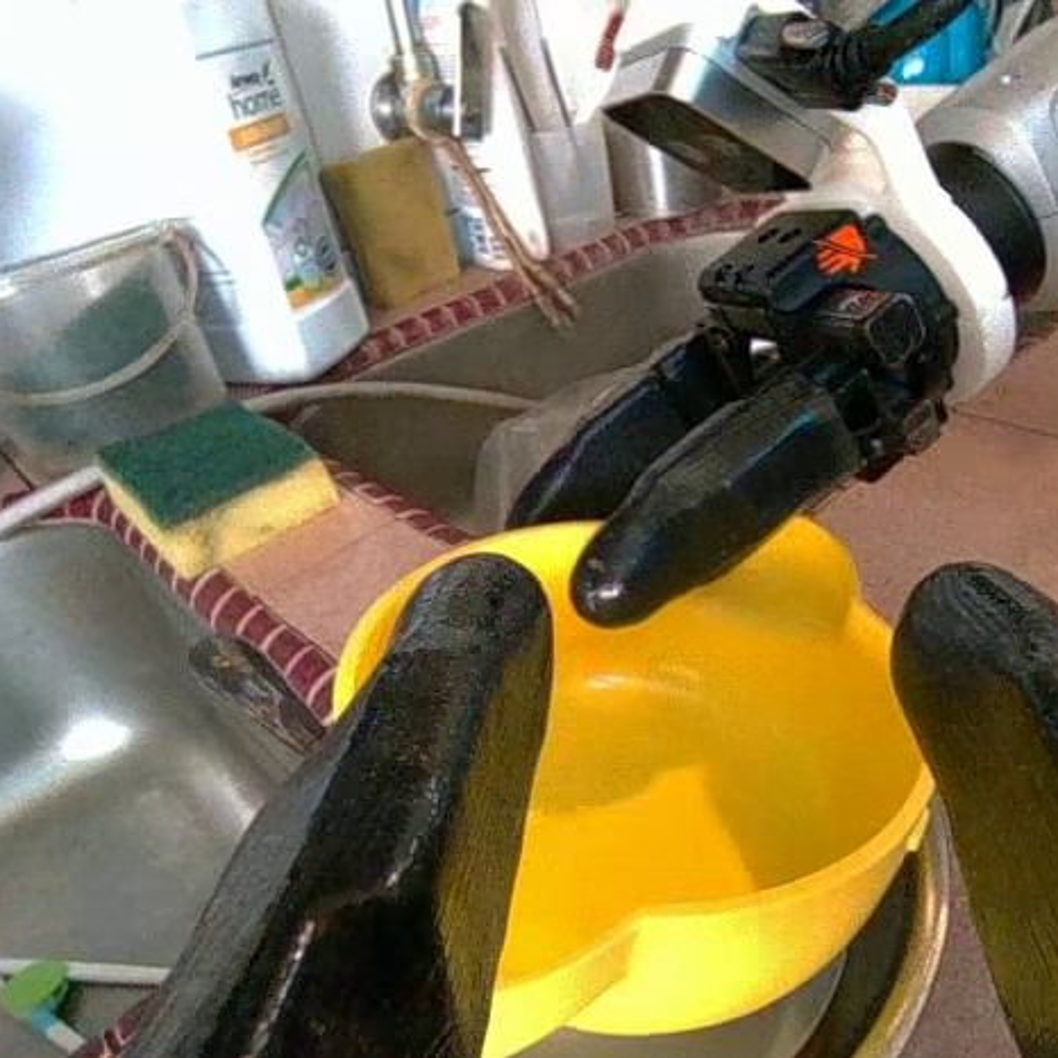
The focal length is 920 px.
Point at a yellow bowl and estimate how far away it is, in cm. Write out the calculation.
Pixel: (732, 788)
Endpoints: (553, 527), (754, 1009)
Size in the image = √((754 − 553)² + (1009 − 527)²) = 522 px
Actual size ≈ 11.0 cm
Distance = focal length × actual size ÷ size in the image = 920 × 11.0 ÷ 522 = 19.4 cm
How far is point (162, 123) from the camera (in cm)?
43.7
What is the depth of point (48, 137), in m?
0.474
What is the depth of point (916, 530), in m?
0.313
